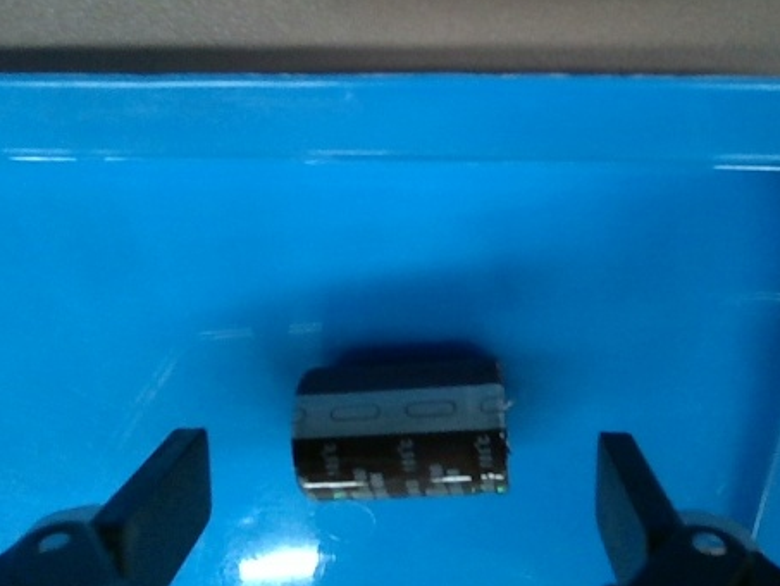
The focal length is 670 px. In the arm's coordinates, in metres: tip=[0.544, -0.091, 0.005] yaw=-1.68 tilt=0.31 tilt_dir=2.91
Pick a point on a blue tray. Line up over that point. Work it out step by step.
Blue tray: at (579, 230)
Going straight down, the gripper lands at: (406, 435)
Error right in the picture ~ 0.042 m
Error up in the picture ~ 0.059 m
Picture right, in the arm's axes = (cos(yaw), sin(yaw)) = (cos(-1.68), sin(-1.68)) = (-0.109, -0.994)
Picture up, in the arm's axes = (-sin(yaw), cos(yaw)) = (0.994, -0.109)
Move = error right * picture right + error up * picture up = 0.042 * (-0.109, -0.994) + 0.059 * (0.994, -0.109) = (0.054, -0.048) m
New position = tip + move = (0.544, -0.091) + (0.054, -0.048) = (0.598, -0.139) m
Distance to move = sqrt(0.054**2 + (-0.048)**2) = 0.072 m
Already lined up (within 0.02 m)? 0.072 >= 0.02, so no
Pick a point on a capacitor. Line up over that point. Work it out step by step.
Capacitor: at (403, 442)
Going straight down, the gripper lands at: (406, 435)
Error right in the picture ~ 0.003 m
Error up in the picture ~ 0.021 m
Picture right, in the arm's axes = (cos(yaw), sin(yaw)) = (cos(-1.68), sin(-1.68)) = (-0.109, -0.994)
Picture up, in the arm's axes = (-sin(yaw), cos(yaw)) = (0.994, -0.109)
Move = error right * picture right + error up * picture up = 0.003 * (-0.109, -0.994) + 0.021 * (0.994, -0.109) = (0.021, -0.005) m
New position = tip + move = (0.544, -0.091) + (0.021, -0.005) = (0.565, -0.096) m
Distance to move = sqrt(0.021**2 + (-0.005)**2) = 0.022 m
Already lined up (within 0.02 m)? 0.022 >= 0.02, so no
